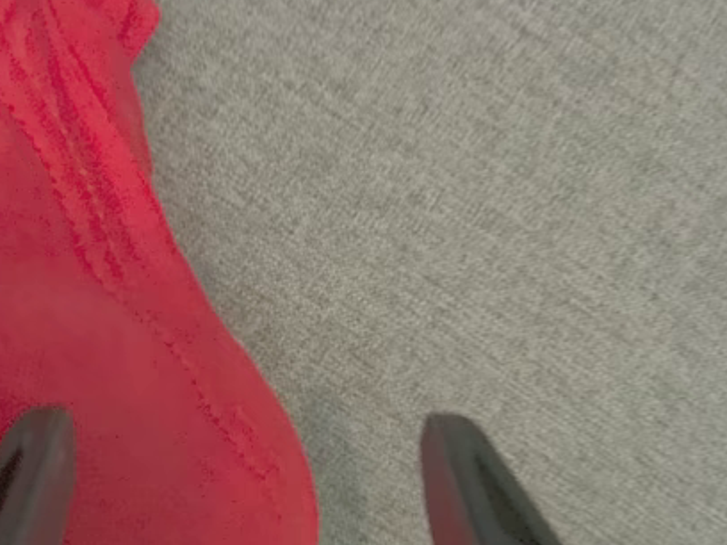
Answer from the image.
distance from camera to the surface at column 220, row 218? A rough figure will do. about 0.17 meters
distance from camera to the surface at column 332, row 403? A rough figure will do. about 0.17 meters
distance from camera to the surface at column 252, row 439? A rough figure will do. about 0.12 meters
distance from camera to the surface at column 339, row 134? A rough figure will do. about 0.17 meters
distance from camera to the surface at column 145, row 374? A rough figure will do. about 0.12 meters
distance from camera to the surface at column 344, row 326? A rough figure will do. about 0.17 meters
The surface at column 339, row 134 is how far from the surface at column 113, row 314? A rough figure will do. about 0.07 meters
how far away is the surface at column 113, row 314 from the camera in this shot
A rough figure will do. about 0.12 meters
